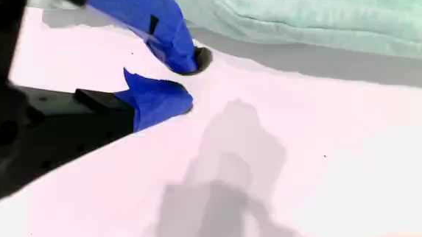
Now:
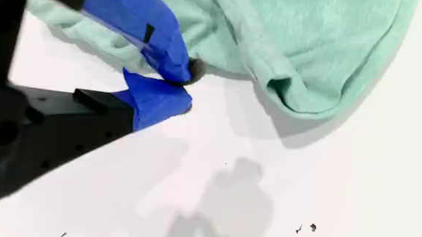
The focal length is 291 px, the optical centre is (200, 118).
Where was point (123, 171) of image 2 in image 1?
[171, 202]
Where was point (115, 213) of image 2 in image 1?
out of view
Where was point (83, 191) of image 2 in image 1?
[120, 234]
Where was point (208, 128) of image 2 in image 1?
[290, 128]
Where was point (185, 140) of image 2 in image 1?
[258, 150]
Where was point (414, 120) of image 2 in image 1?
out of view
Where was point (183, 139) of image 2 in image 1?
[253, 148]
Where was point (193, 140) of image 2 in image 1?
[269, 149]
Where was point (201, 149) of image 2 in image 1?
[284, 159]
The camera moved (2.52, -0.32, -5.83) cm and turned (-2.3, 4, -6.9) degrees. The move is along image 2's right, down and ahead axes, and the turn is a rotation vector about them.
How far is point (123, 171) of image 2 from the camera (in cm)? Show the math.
Same point in image 1: (171, 202)
Lens distortion: small
With the camera's turn undone = (171, 202) rotated by (2.3, -4, 6.9) degrees = (142, 185)
Shift in x = 142 - 123 = 19 px
Pixels from centre = 142 - 200 = -58 px
Depth = (focal length * move right - pixels from centre * move ahead) / shift = (291 * 2.52 - (-58) * (-5.83)) / 19 = (733.32 - 338.14) / 19 = 395.18 / 19 = 20.8 cm
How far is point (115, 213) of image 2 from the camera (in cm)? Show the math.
Same point in image 1: out of view, so can't triangulate
Estimated depth ~ 20.9 cm
